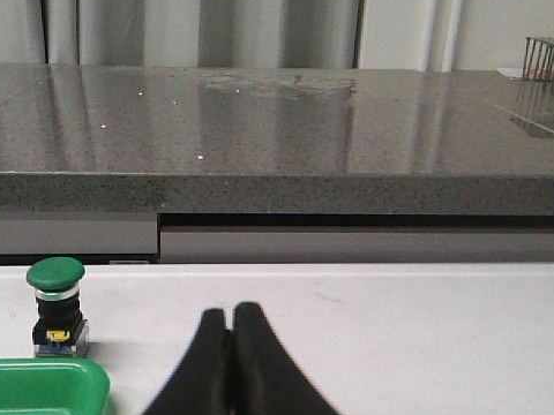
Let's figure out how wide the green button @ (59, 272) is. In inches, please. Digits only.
1.5
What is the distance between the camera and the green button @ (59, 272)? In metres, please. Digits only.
0.392
